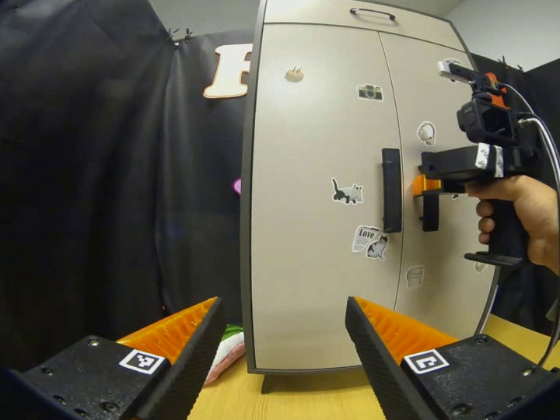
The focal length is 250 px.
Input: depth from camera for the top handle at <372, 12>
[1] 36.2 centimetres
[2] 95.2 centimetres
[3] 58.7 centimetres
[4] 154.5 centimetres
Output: 1
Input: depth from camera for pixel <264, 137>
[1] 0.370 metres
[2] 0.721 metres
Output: 1
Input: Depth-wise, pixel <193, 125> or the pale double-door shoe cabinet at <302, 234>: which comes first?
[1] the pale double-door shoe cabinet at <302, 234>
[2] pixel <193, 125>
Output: 1
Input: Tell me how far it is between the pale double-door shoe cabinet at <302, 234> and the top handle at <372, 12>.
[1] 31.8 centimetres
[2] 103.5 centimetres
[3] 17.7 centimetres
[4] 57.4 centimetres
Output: 4
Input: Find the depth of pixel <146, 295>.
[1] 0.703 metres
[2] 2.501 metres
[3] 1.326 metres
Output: 1
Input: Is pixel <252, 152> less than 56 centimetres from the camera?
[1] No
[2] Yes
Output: 2
